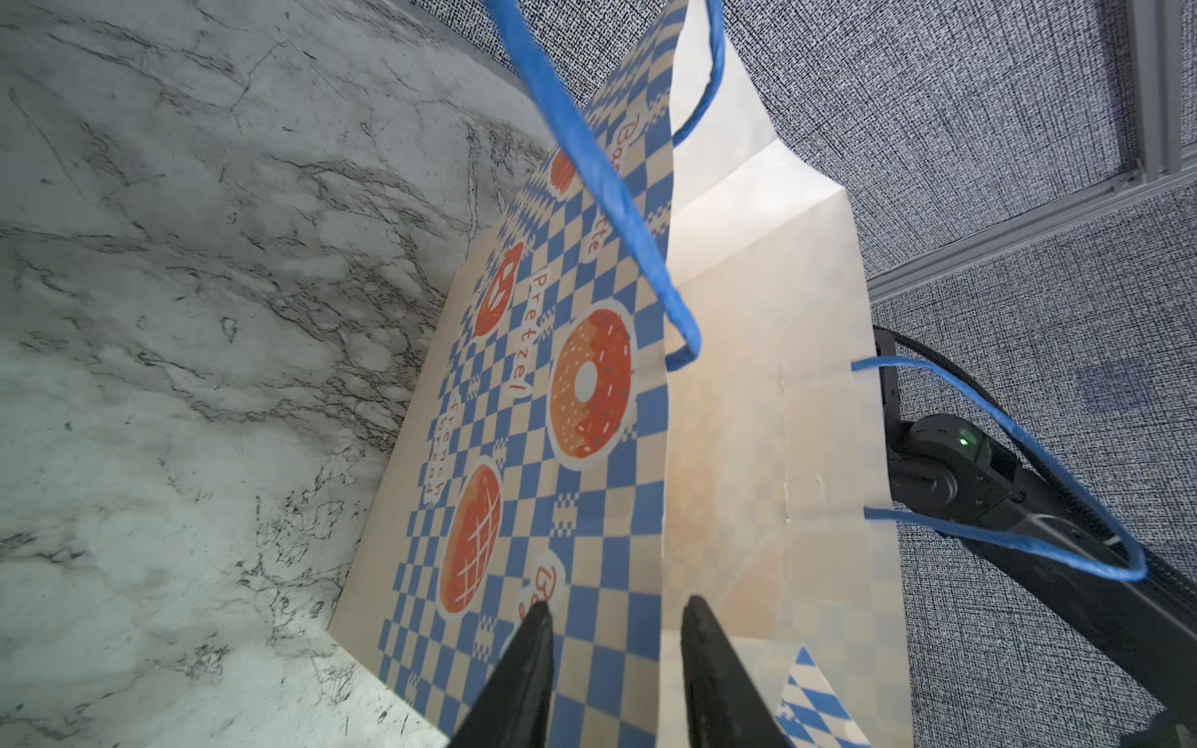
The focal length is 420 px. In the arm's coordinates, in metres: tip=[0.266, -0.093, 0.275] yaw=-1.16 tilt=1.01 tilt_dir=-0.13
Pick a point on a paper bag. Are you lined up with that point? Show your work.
Paper bag: at (517, 512)
Going straight down, the gripper lands at: (610, 612)
Error right in the picture: about 0.000 m
Error up in the picture: about 0.022 m
Picture right, in the arm's axes = (cos(yaw), sin(yaw)) = (cos(-1.16), sin(-1.16)) = (0.399, -0.917)
Picture up, in the arm's axes = (-sin(yaw), cos(yaw)) = (0.917, 0.399)
Move = error right * picture right + error up * picture up = 0.000 * (0.399, -0.917) + 0.022 * (0.917, 0.399) = (0.020, 0.009) m
New position = tip + move = (0.266, -0.093) + (0.020, 0.009) = (0.286, -0.084) m
Length of the move = sqrt(0.020^2 + 0.009^2) = 0.022 m
Lined up (within 0.02 m)? 0.022 >= 0.02, so no
